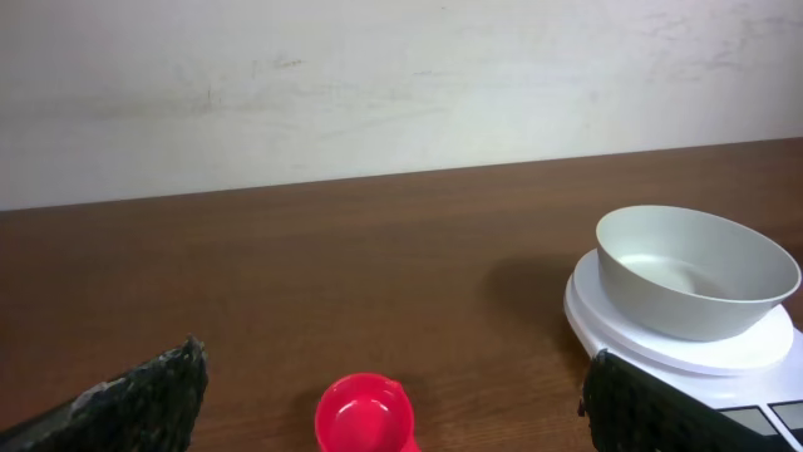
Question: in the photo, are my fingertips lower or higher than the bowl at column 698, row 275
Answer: Lower.

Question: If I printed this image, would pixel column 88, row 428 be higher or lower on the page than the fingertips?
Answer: Lower.

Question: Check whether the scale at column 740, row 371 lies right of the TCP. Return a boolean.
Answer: True

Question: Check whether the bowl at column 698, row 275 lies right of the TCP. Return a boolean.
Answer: True

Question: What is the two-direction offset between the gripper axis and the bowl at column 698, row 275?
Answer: 23.6 centimetres to the right, 10.4 centimetres down.

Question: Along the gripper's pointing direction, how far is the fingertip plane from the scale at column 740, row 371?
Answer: Roughly 12.1 centimetres.

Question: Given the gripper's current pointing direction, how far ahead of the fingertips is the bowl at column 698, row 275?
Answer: About 20.1 centimetres.

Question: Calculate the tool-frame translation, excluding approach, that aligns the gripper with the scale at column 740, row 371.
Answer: 21.7 centimetres to the right, 12.4 centimetres down.

